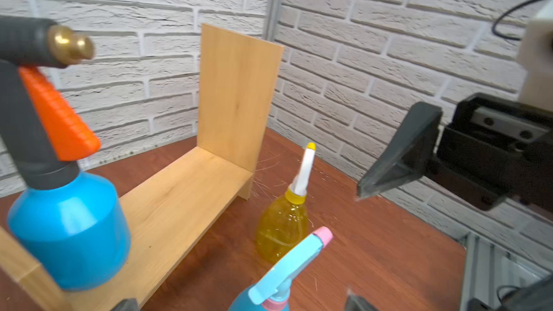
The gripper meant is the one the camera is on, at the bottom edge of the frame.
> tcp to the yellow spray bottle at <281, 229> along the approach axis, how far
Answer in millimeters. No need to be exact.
roughly 236 mm
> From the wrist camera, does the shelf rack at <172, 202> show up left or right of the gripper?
left
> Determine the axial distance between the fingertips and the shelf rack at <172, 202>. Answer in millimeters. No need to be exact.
roughly 252 mm
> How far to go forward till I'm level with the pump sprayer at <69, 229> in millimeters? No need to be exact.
roughly 96 mm
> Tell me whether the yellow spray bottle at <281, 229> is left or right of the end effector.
right
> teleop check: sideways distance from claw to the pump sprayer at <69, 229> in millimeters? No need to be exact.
left by 156 mm
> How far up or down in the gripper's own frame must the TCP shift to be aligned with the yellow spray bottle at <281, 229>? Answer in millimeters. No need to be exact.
down by 150 mm
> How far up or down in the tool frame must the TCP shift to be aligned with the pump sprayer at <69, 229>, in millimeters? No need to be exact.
down by 38 mm
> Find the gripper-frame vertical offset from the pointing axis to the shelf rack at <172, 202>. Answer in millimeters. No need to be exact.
down by 110 mm
